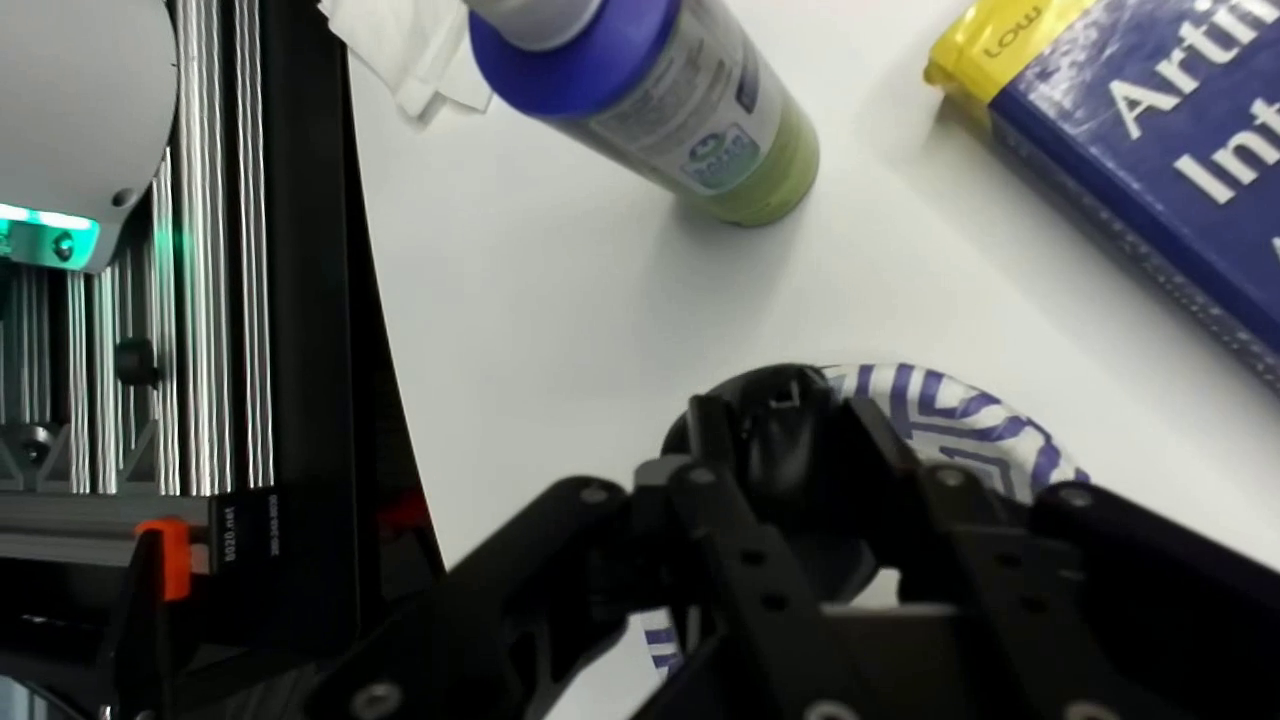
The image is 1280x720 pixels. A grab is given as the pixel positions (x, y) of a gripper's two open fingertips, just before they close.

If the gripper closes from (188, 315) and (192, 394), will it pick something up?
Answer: No

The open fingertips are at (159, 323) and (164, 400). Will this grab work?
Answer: Yes

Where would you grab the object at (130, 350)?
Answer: [[157, 417], [163, 308]]

